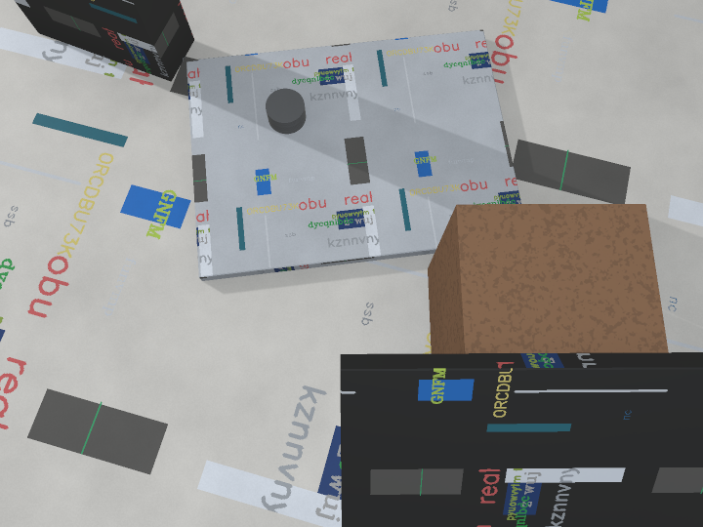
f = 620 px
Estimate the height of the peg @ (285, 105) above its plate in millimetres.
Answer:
13
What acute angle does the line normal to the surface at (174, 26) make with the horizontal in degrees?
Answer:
0
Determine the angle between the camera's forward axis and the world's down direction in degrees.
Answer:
17
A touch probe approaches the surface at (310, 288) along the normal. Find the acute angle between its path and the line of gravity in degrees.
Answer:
0
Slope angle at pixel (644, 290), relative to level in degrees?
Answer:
0
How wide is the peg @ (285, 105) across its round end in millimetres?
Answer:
22
